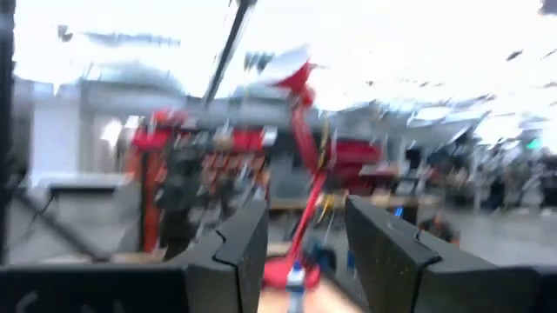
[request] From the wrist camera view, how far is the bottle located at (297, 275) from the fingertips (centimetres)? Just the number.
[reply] 44.7
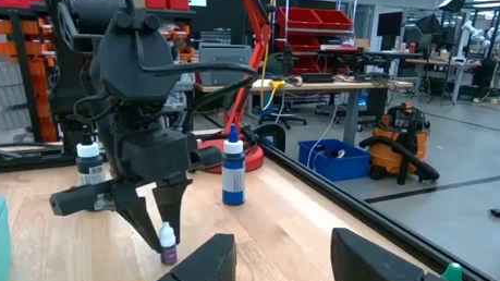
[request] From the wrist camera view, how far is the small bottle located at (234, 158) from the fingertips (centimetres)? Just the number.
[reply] 40.6
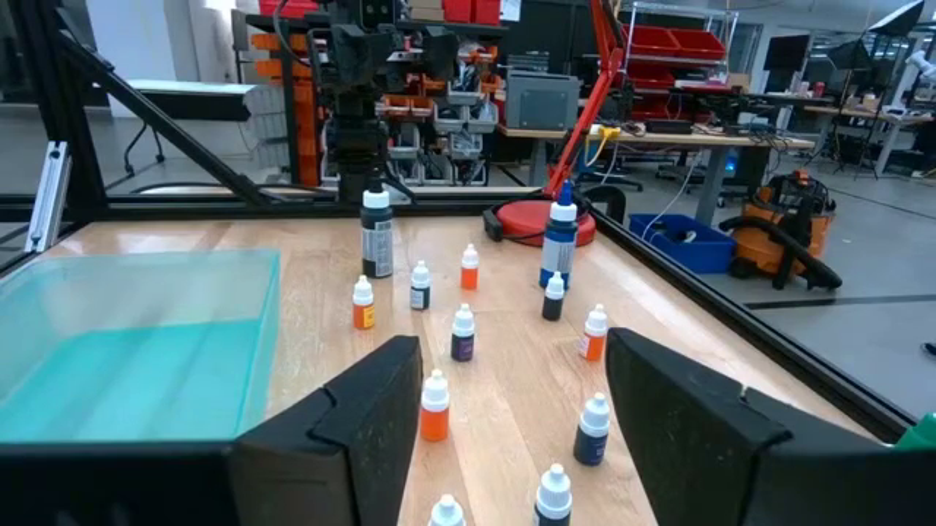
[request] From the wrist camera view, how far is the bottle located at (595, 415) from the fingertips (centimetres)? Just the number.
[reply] 20.6
